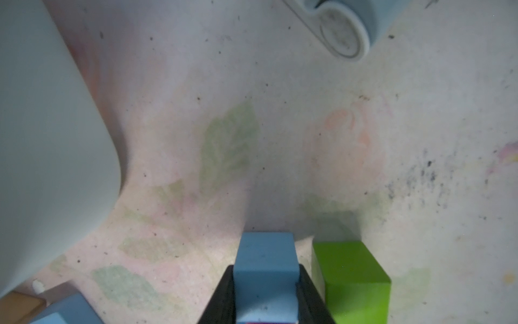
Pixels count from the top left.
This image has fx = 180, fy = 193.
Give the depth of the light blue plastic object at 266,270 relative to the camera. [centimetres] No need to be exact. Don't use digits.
Eight centimetres
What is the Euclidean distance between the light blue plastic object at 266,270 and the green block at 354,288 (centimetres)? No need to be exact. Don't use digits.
Four centimetres
